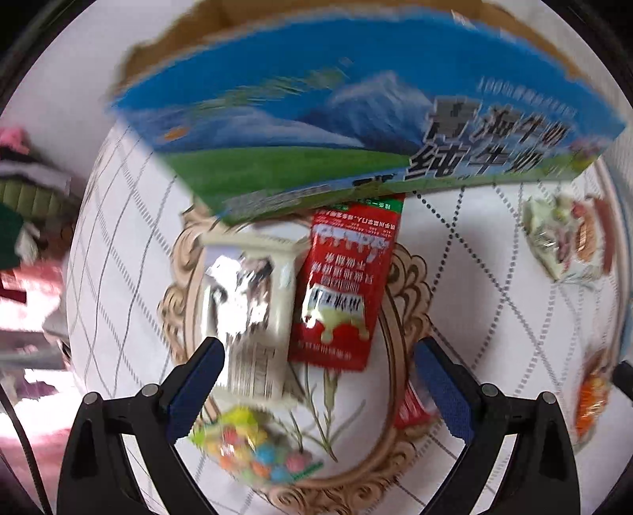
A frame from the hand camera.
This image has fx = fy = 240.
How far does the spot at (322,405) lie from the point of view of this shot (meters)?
About 0.137 meters.
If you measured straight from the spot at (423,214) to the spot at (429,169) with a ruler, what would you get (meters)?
About 0.034 meters.
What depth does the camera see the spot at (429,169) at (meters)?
About 0.113 meters.
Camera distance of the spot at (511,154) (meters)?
About 0.097 meters.
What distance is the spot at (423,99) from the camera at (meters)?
About 0.063 meters.
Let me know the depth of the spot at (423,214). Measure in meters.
About 0.140 meters.
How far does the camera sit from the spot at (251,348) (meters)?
About 0.135 meters.
